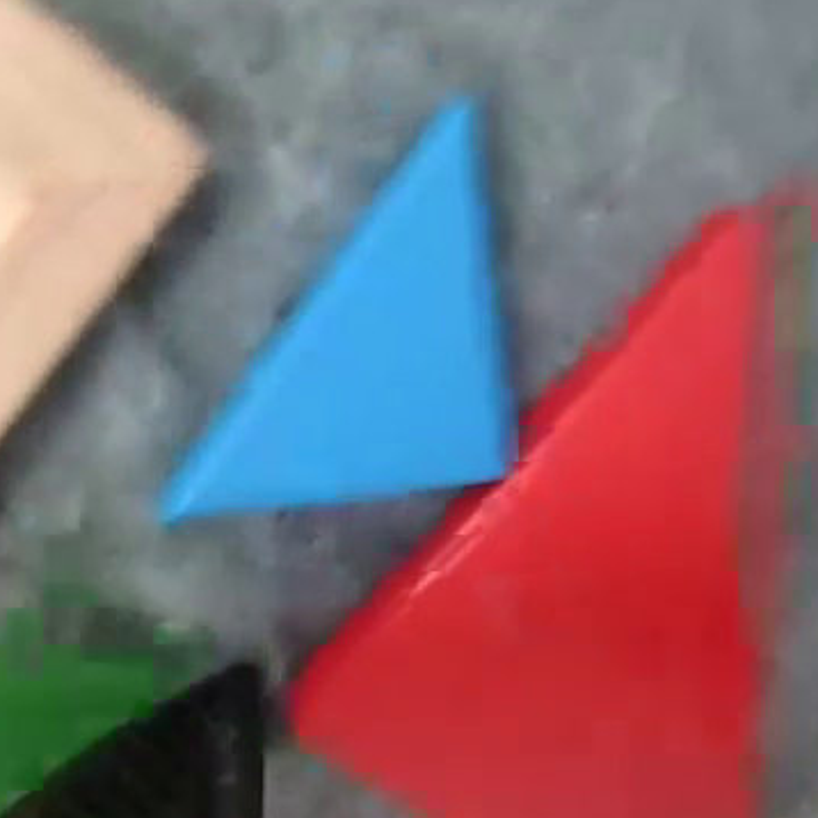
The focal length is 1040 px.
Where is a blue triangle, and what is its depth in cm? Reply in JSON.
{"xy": [378, 387], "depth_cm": 9.4}
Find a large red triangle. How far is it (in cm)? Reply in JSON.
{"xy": [597, 647], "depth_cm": 10.9}
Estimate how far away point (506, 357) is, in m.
0.102
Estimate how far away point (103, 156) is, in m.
0.086
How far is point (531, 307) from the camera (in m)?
0.100
